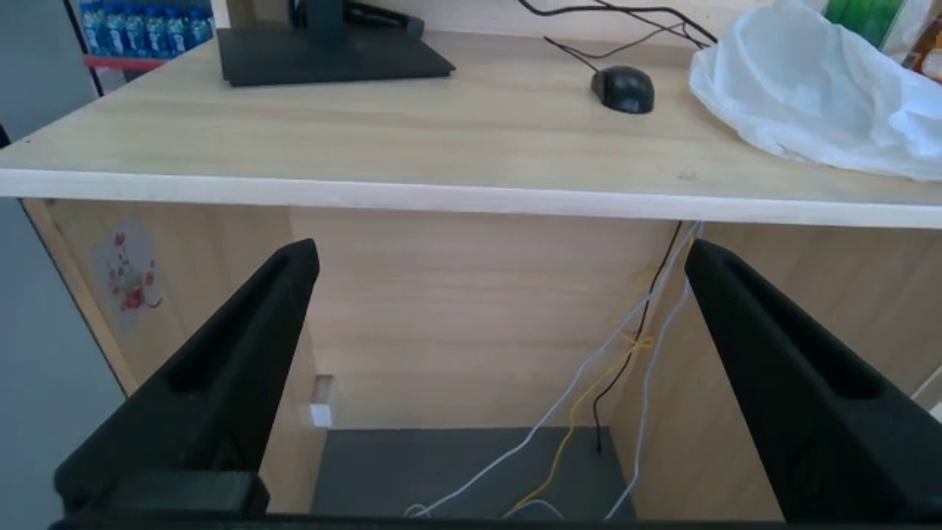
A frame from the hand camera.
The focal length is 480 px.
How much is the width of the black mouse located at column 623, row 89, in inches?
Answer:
2.4 inches or so.
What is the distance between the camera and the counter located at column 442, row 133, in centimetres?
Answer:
I'd say 38.0 centimetres.
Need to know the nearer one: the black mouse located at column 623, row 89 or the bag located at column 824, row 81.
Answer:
The bag is the nearer one.
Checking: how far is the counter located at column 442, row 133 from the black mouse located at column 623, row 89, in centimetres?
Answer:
About 19.8 centimetres, straight-line.
